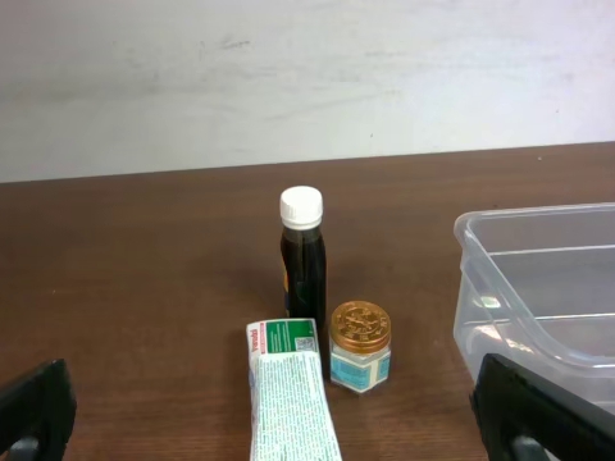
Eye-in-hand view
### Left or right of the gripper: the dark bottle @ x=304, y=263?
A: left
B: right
B

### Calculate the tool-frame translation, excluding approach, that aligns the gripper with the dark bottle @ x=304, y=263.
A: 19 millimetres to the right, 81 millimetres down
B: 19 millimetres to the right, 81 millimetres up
A

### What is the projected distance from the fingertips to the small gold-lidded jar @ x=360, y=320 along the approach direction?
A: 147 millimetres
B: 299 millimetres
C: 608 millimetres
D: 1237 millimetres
A

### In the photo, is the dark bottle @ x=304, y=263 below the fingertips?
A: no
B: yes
A

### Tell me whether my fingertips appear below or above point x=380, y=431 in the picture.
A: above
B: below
A

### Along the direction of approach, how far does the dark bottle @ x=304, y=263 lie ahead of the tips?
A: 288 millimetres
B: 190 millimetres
B

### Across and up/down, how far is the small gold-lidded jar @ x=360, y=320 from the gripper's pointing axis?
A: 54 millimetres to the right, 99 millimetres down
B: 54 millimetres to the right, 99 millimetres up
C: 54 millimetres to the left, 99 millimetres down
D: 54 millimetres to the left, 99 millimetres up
A

